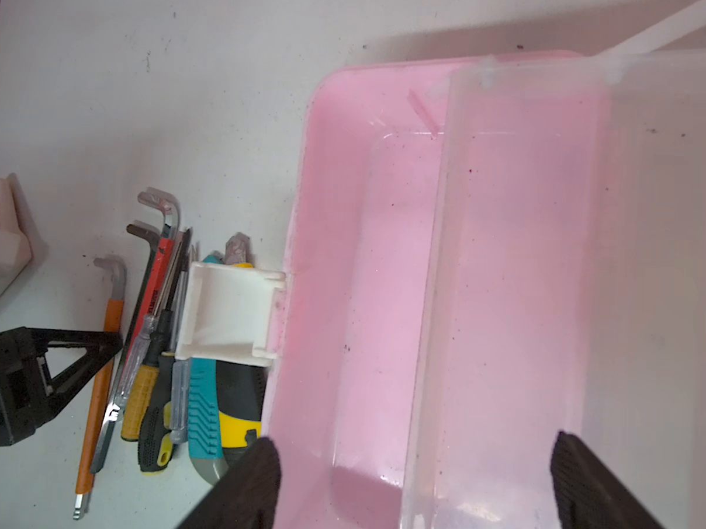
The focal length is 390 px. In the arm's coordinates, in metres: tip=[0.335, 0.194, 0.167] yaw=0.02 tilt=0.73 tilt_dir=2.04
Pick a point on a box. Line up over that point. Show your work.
Box: at (356, 249)
Where the gripper would land: (499, 367)
Gap right in the image: about -0.096 m
Gap up in the image: about 0.072 m
Image right, in the arm's axes = (cos(yaw), sin(yaw)) = (cos(0.02), sin(0.02)) = (1.000, 0.020)
Image up, in the arm's axes = (-sin(yaw), cos(yaw)) = (-0.020, 1.000)
Move = gap right * image right + gap up * image up = -0.096 * (1.000, 0.020) + 0.072 * (-0.020, 1.000) = (-0.097, 0.070) m
Target = tip + move = (0.335, 0.194) + (-0.097, 0.070) = (0.238, 0.264) m
Distance to move = sqrt((-0.097)^2 + 0.070^2) = 0.120 m
Lined up to begin with (within 0.02 m)? 0.120 >= 0.02, so no
